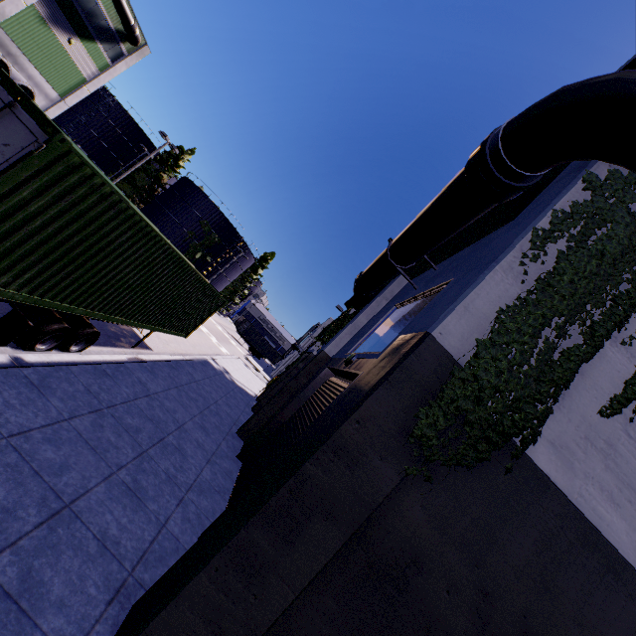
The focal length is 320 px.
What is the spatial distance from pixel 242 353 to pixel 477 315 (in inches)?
1744

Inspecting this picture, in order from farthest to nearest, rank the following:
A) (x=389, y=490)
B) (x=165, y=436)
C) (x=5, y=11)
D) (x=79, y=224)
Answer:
(x=5, y=11) → (x=165, y=436) → (x=79, y=224) → (x=389, y=490)

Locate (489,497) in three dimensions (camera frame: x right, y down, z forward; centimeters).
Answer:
(227, 237, 420)

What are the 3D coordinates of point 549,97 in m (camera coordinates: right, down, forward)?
(3.33, -3.17, 4.58)

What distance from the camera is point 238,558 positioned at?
3.32m

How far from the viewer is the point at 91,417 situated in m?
6.16

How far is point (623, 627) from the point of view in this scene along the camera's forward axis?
4.20m

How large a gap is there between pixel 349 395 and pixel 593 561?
13.0 feet

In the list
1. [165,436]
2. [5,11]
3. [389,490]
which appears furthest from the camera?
[5,11]

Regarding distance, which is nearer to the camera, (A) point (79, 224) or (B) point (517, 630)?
(B) point (517, 630)

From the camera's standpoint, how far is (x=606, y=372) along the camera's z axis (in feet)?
15.1

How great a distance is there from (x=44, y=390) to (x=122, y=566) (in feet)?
11.0

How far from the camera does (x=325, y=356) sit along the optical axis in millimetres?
13695

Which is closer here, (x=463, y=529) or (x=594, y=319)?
(x=463, y=529)

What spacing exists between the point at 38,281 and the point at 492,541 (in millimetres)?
7757

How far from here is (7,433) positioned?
4.39 meters

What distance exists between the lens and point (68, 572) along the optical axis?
366cm

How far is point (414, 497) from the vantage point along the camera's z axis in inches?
161

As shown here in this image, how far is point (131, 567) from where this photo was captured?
14.4 feet

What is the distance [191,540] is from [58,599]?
269 cm

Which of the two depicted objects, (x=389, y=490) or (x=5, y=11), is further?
(x=5, y=11)

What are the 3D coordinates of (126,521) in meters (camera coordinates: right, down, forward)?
(-2.96, 3.15, 4.92)

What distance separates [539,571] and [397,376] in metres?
3.31
